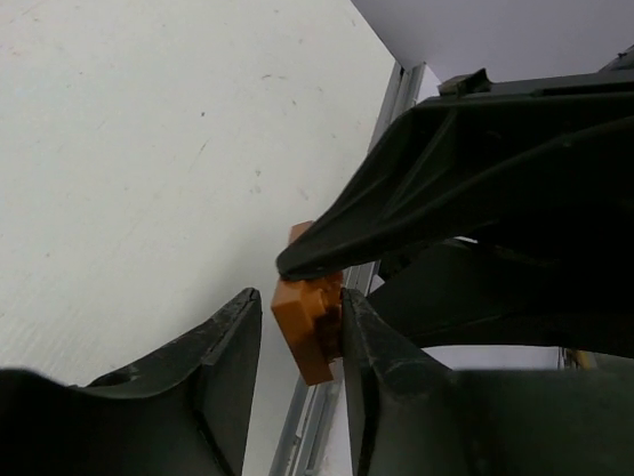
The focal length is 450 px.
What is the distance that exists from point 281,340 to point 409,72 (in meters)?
0.501

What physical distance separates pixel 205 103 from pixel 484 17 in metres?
0.447

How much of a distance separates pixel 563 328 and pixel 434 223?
0.055m

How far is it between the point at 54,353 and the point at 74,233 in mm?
69

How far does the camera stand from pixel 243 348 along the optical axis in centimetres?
10.7

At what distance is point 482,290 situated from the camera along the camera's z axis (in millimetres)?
155

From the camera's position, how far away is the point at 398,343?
95 mm

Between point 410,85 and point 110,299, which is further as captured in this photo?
point 410,85

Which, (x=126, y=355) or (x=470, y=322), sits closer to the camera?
(x=470, y=322)

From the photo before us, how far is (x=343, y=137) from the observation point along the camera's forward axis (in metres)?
0.483

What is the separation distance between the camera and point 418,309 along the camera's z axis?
0.522ft

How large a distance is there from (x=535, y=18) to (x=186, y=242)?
0.557 m

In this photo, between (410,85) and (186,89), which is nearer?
(186,89)

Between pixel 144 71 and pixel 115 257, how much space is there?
0.468ft

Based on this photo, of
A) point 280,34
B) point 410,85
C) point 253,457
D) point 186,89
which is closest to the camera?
point 253,457

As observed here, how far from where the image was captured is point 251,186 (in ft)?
1.213

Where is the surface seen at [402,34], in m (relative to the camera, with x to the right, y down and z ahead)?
(0.124, -0.294, 0.651)

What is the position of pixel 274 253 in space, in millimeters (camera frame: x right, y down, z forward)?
(-34, 13, 368)

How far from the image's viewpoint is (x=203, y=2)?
1.271ft

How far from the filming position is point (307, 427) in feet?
1.132

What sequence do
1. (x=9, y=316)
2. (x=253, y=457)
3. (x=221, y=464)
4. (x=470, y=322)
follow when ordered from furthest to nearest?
(x=253, y=457) > (x=9, y=316) > (x=470, y=322) > (x=221, y=464)

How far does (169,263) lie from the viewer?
0.298m

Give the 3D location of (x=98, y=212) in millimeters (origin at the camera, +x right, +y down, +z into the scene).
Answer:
(-134, -15, 273)
